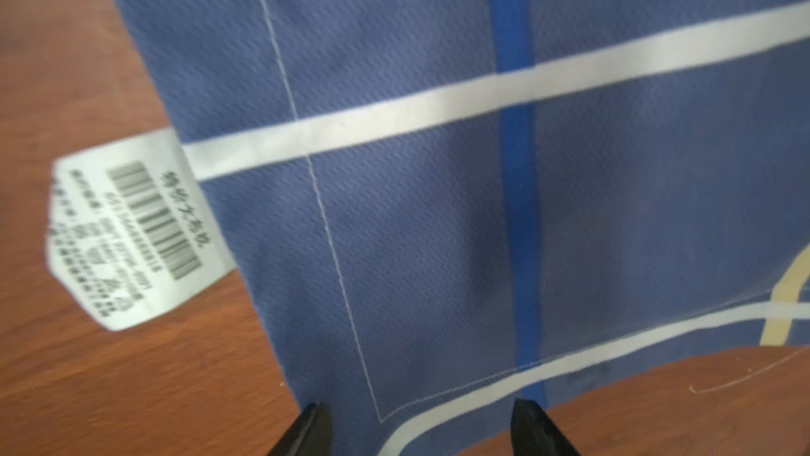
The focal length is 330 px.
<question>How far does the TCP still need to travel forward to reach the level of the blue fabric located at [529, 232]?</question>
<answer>~31 millimeters.</answer>
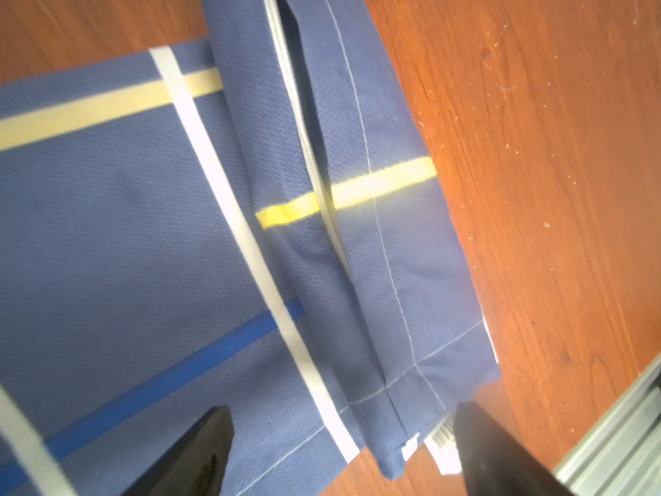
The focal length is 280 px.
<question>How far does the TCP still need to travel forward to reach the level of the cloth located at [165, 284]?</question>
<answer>~40 millimeters.</answer>
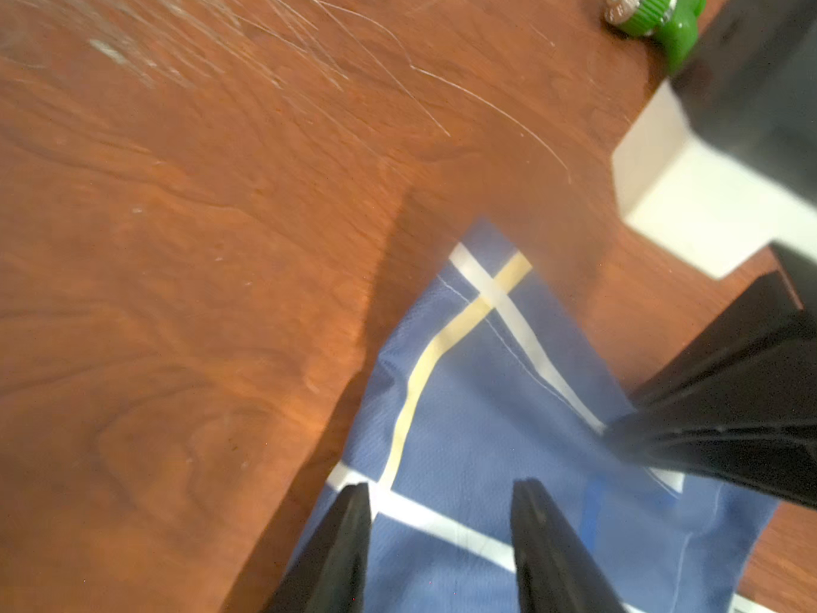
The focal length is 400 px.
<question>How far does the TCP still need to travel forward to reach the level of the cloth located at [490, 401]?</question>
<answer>~85 millimeters.</answer>
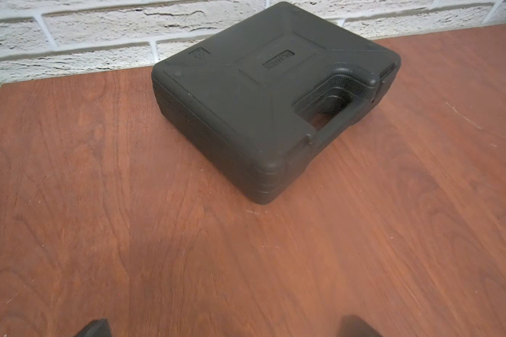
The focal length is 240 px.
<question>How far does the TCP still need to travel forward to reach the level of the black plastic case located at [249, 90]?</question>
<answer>~198 millimeters.</answer>
